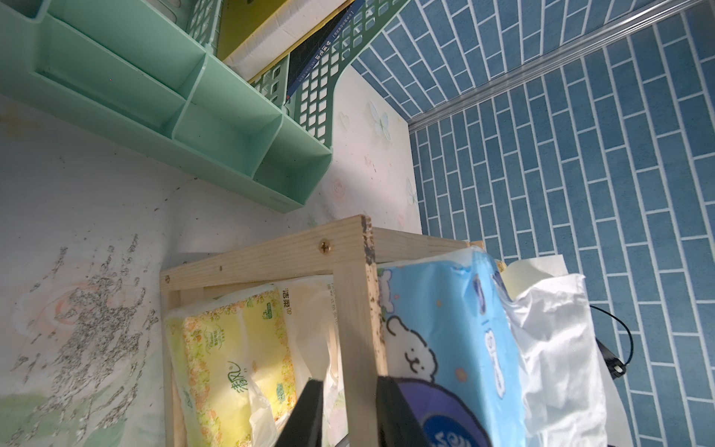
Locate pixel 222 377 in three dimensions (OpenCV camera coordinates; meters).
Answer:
(-0.102, 0.103, 0.200)

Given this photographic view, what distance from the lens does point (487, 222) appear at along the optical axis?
30.33 inches

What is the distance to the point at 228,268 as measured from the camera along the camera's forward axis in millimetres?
162

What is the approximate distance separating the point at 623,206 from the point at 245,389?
86.6cm

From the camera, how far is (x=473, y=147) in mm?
789

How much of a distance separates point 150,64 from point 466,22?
0.637 metres

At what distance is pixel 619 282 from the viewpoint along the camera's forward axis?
606mm

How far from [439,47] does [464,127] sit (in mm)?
261

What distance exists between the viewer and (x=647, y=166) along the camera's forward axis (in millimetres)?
583

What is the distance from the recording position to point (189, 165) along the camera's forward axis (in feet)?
0.835

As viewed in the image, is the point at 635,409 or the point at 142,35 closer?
the point at 142,35

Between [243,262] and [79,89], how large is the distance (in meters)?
0.199

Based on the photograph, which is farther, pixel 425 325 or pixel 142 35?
pixel 142 35

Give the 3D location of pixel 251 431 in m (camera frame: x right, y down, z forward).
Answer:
(-0.082, 0.151, 0.211)

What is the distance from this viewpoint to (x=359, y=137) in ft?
1.901

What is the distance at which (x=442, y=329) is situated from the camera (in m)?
0.088

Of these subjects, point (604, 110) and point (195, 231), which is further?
point (604, 110)

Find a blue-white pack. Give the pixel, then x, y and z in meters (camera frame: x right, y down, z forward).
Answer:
[445,329], at (0.033, 0.029, 0.087)

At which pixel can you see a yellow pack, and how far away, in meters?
(232, 348), 0.210 meters
